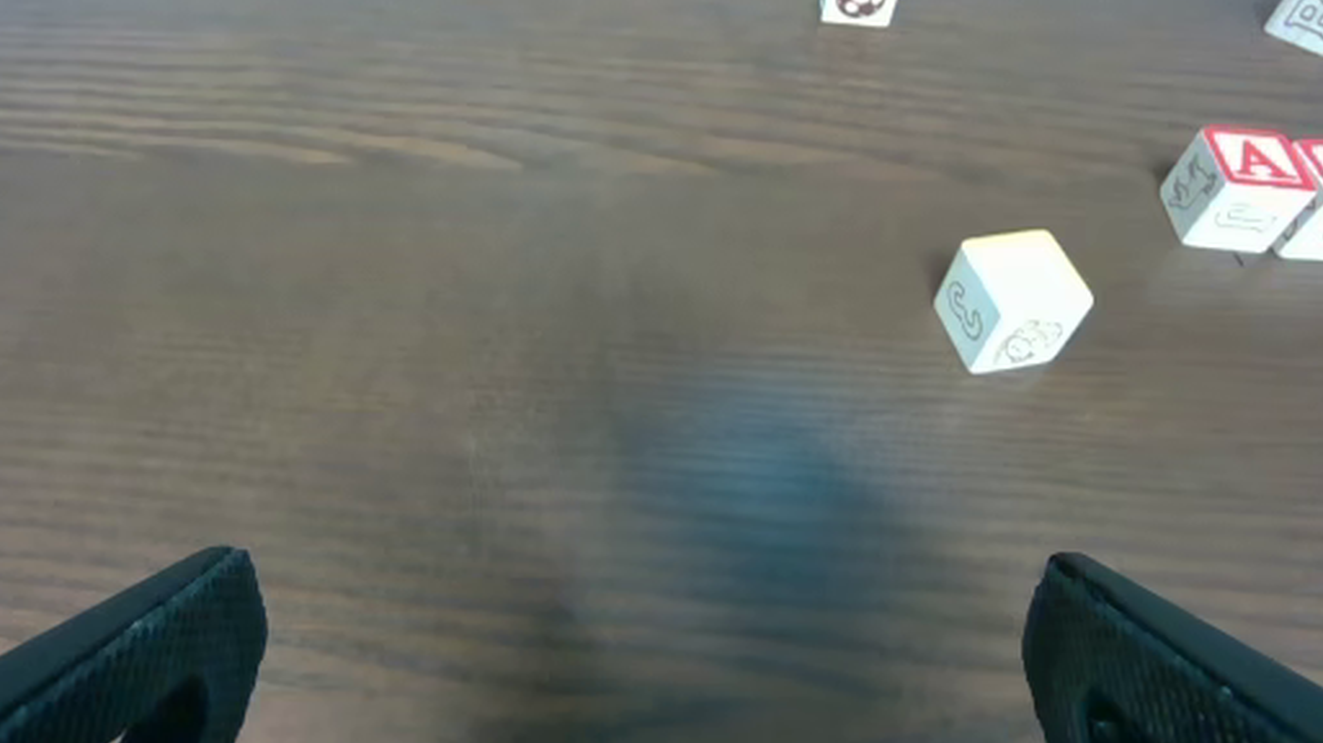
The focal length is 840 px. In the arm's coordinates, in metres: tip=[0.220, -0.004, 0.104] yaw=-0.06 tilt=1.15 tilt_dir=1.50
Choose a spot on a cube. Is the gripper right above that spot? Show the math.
Cube: at (1244, 176)
Going straight down, the gripper lands: below the image
Error right in the image ~ 0.204 m
Error up in the image ~ 0.175 m
Image right, in the arm's axes = (cos(yaw), sin(yaw)) = (cos(-0.06), sin(-0.06)) = (0.998, -0.060)
Image up, in the arm's axes = (-sin(yaw), cos(yaw)) = (0.060, 0.998)
Move = error right * image right + error up * image up = 0.204 * (0.998, -0.060) + 0.175 * (0.060, 0.998) = (0.214, 0.162) m
New position = tip + move = (0.220, -0.004) + (0.214, 0.162) = (0.434, 0.158) m
Length of the move = sqrt(0.214**2 + 0.162**2) = 0.268 m
Lined up (within 0.02 m)? 0.268 >= 0.02, so no
